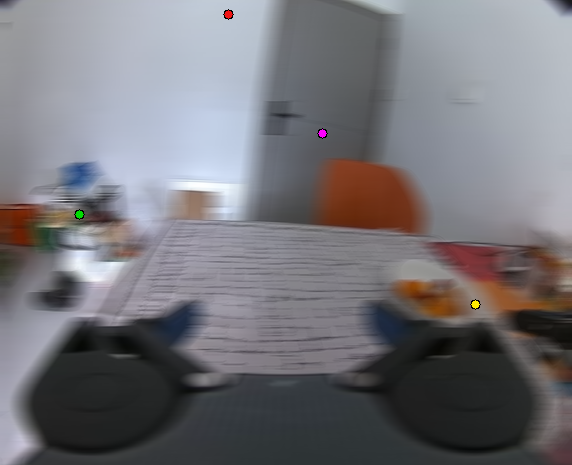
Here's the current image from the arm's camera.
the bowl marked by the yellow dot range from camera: 0.38 m.
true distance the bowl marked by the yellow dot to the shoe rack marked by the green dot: 2.09 m.
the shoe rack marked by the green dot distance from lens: 1.45 m.
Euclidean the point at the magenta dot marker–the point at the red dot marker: 1.09 m.
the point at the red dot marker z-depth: 1.26 m.
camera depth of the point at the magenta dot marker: 1.73 m.
